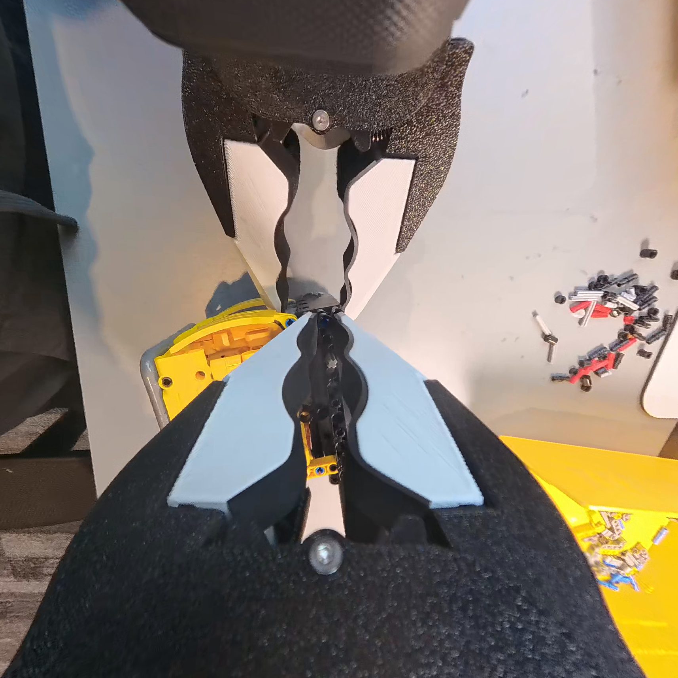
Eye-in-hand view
Query: the depth at point (x=642, y=187)?
(A) 67 mm
(B) 522 mm
(C) 133 mm
(D) 264 mm
Result: D
Query: Please identify which of point (x=321, y=467) and point (x=237, y=186) is nearest the camera.
(A) point (x=321, y=467)
(B) point (x=237, y=186)
Result: B
Query: point (x=357, y=429) further from lens than point (x=645, y=496)
(A) Yes
(B) No
Result: B
Query: Find the distance between point (x=27, y=91) and the camera.
(A) 205 mm
(B) 102 mm
Result: A
